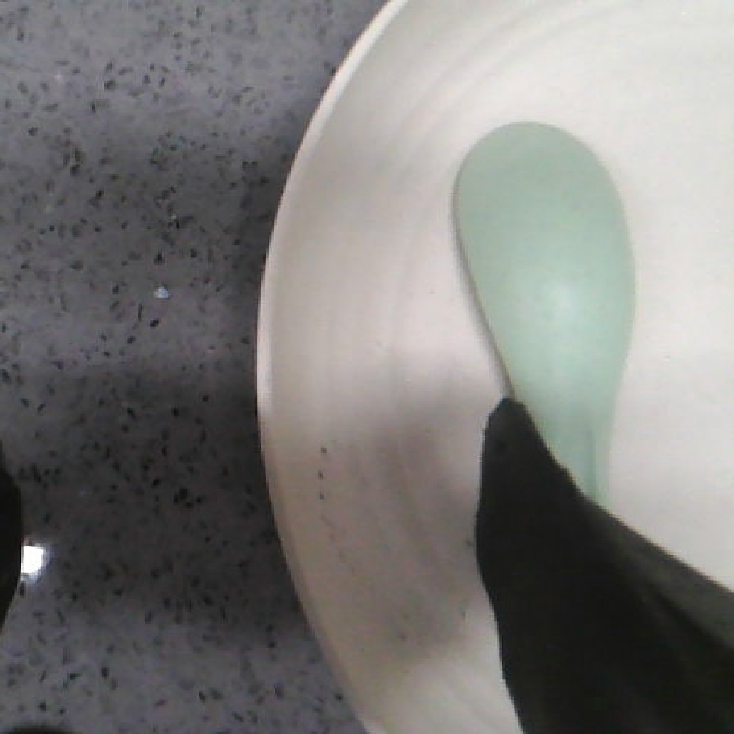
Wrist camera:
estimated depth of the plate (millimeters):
167
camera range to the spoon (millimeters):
161
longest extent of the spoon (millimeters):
76
